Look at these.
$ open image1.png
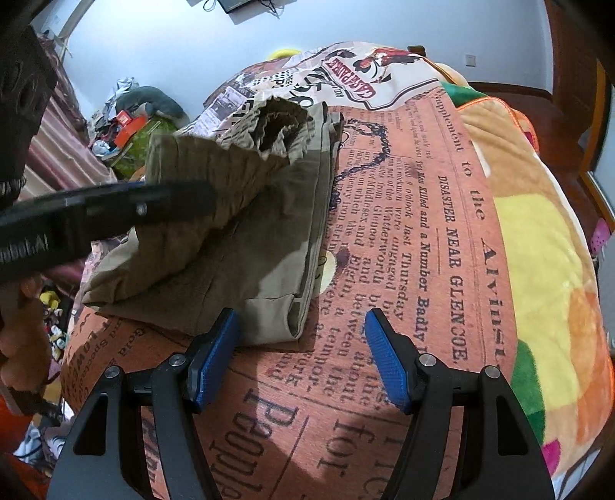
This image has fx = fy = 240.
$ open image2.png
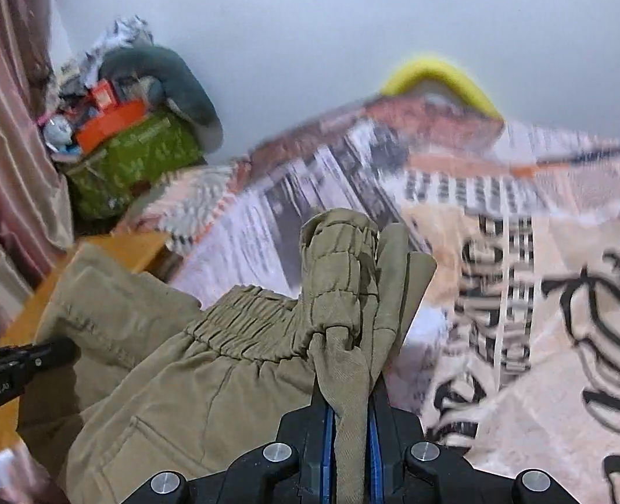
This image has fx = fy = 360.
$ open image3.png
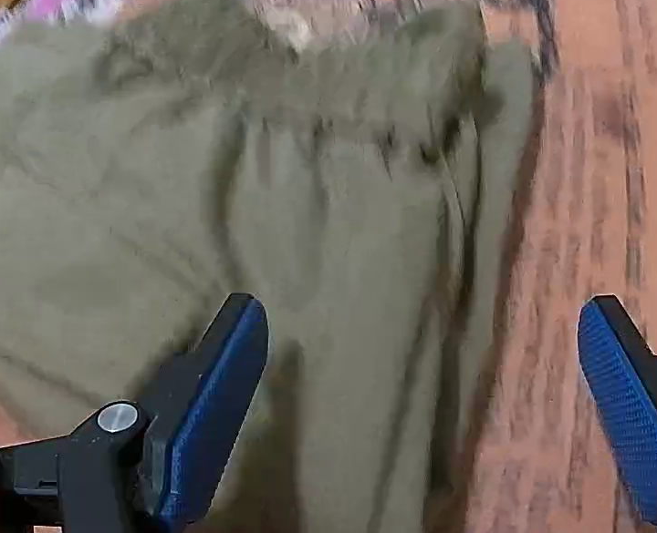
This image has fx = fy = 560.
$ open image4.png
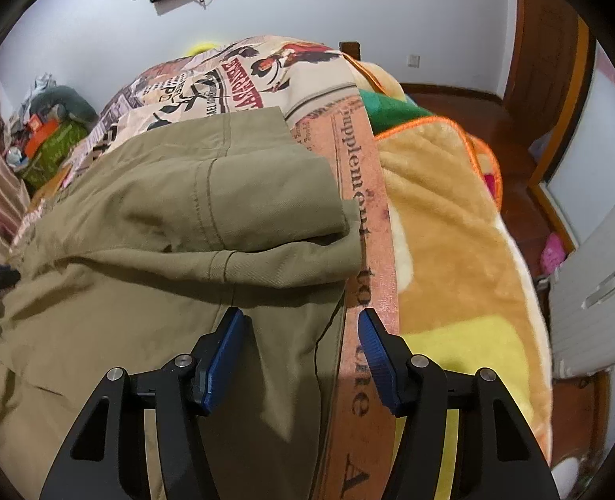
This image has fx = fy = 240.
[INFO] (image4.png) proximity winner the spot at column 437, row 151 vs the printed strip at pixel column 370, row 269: The printed strip at pixel column 370, row 269
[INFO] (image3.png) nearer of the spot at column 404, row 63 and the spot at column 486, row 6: The spot at column 404, row 63
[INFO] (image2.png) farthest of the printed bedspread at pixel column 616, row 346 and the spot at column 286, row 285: The spot at column 286, row 285
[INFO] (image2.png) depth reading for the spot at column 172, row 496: 6 centimetres
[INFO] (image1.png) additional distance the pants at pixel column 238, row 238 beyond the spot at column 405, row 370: 9 centimetres
